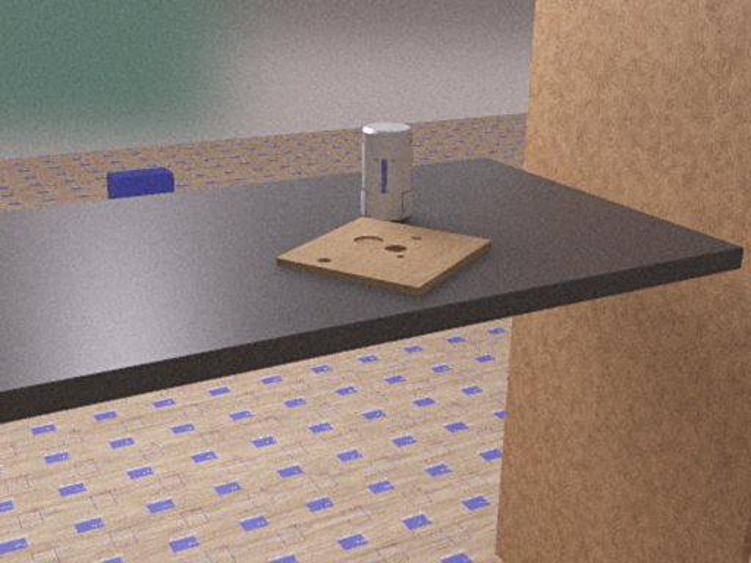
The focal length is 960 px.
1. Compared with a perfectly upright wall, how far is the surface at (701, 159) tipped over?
around 0 degrees
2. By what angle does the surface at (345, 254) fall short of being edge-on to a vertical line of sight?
around 90 degrees
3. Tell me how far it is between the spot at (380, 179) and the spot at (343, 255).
around 17.7cm
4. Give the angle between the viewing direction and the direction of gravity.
around 70 degrees
